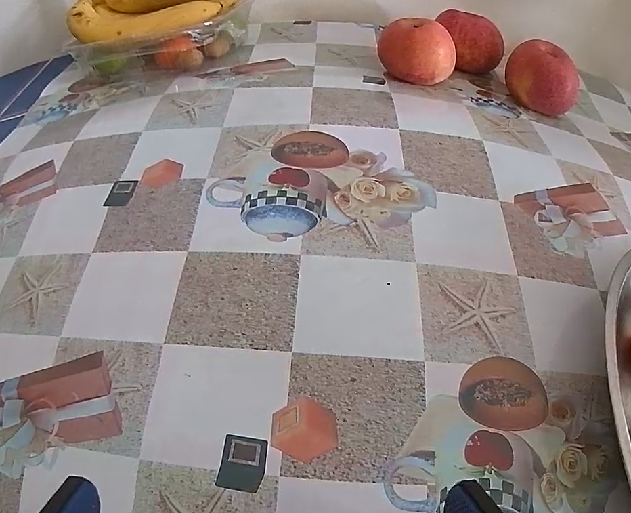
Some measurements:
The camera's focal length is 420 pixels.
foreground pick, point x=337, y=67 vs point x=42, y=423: Point x=42, y=423.
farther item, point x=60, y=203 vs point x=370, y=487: Point x=60, y=203.
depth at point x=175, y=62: 378mm.
